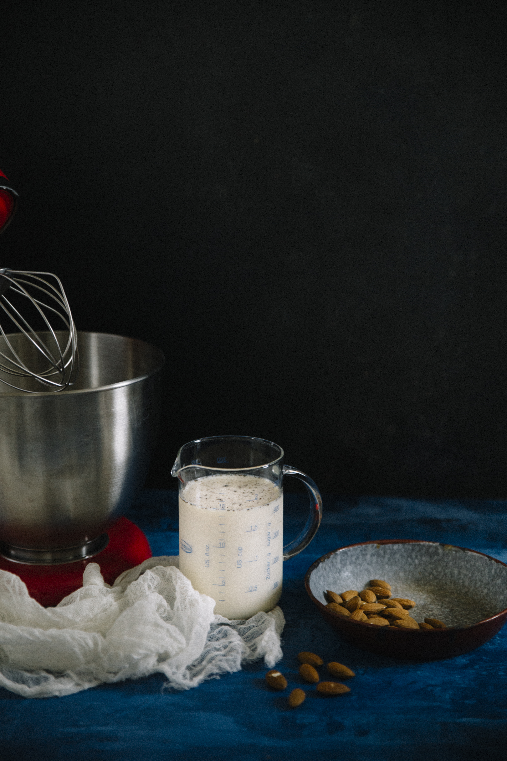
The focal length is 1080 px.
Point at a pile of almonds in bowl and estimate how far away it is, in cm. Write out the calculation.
Pixel: (377, 607)
Opposite edges: (325, 593), (444, 624)
Apparent size = sqrt((444 - 325)**2 + (624 - 593)**2) = 123 px
Physical size ~ 10.2 cm
Distance = focal length * physical size / apparent size = 1080 * 10.2 / 123 = 89.6 cm
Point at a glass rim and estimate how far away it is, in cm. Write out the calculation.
Pixel: (232, 469)
Opposite edges: (177, 453), (283, 453)
Apparent size = 283 - 177 = 106 px
Physical size ~ 9.5 cm
Distance = focal length * physical size / apparent size = 1080 * 9.5 / 106 = 96.8 cm
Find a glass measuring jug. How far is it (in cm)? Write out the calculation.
Pixel: (236, 521)
Opposite edges: (230, 436), (245, 617)
Apparent size = sqrt((245 - 230)**2 + (617 - 436)**2) = 182 px
Physical size ~ 15.3 cm
Distance = focal length * physical size / apparent size = 1080 * 15.3 / 182 = 90.8 cm
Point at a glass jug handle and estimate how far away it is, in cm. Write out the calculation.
Pixel: (311, 517)
Opposite edges: (299, 552), (305, 473)
Apparent size = sqrt((305 - 299)**2 + (552 - 473)**2) = 79 px
Physical size ~ 6.9 cm
Distance = focal length * physical size / apparent size = 1080 * 6.9 / 79 = 94.3 cm
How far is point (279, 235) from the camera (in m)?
1.14
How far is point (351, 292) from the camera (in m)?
1.15
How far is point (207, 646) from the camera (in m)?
0.87
